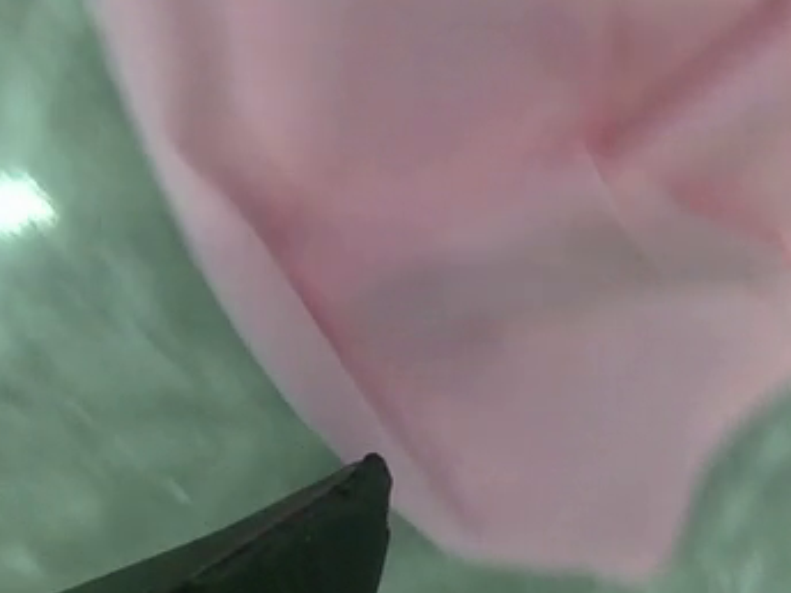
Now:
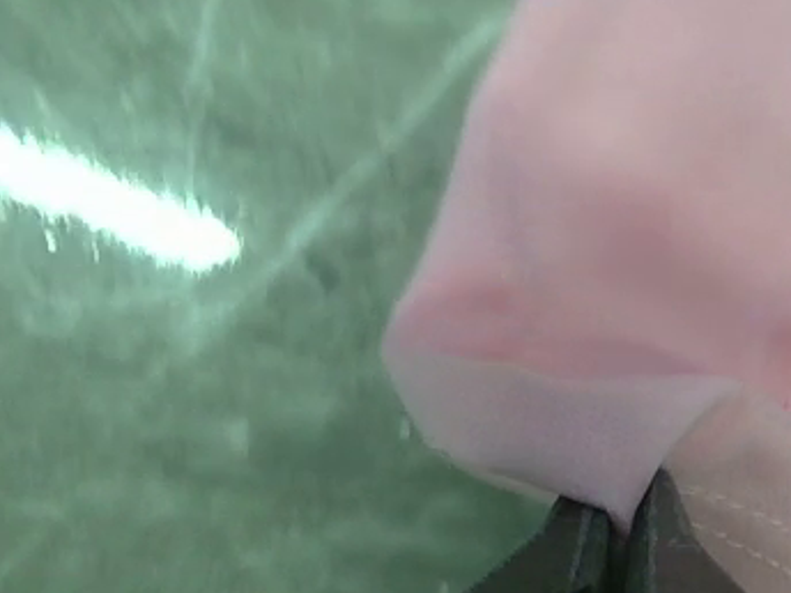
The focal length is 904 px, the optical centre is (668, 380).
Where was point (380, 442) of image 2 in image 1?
[161, 511]
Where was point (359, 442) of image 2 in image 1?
[141, 519]
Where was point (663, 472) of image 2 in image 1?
moved
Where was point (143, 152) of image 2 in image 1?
out of view
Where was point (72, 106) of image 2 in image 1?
out of view
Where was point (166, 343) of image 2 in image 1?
out of view
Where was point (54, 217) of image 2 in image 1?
out of view
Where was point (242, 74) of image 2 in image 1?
out of view
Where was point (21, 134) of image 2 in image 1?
out of view
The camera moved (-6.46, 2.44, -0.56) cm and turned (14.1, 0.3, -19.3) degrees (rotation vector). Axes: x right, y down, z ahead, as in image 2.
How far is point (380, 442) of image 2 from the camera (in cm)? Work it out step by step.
Same point in image 1: (161, 511)
Lens distortion: small
Corrected for the turn = (161, 511) rotated by (-14.1, -0.3, 19.3) degrees = (79, 557)
Disparity in x = 79 - 380 = -301 px
Pixels from centre = 79 - 668 = -589 px
Depth = (focal length * move right - pixels from centre * move ahead) / disparity = (904 * (-6.46) - (-589) * (-0.56)) / (-301) = (-5839.84 - 329.84) / (-301) = -6169.68 / (-301) = 20.5 cm
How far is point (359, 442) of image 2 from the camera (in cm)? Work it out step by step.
Same point in image 1: (141, 519)
Lens distortion: small
Corrected for the turn = (141, 519) rotated by (-14.1, -0.3, 19.3) degrees = (55, 558)
Disparity in x = 55 - 359 = -304 px
Pixels from centre = 55 - 668 = -613 px
Depth = (focal length * move right - pixels from centre * move ahead) / disparity = (904 * (-6.46) - (-613) * (-0.56)) / (-304) = (-5839.84 - 343.28) / (-304) = -6183.12 / (-304) = 20.3 cm
